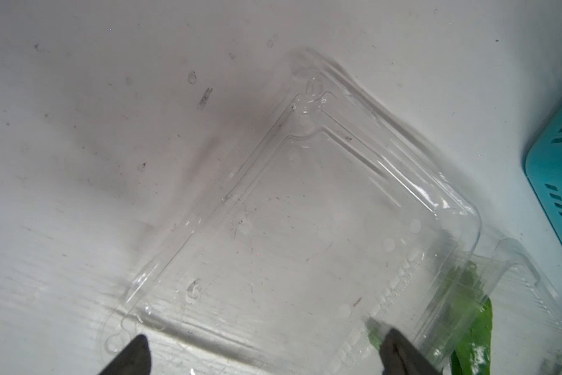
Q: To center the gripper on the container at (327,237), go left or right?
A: right
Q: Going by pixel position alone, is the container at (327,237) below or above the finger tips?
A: above
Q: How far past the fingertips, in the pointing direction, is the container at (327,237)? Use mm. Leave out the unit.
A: 80
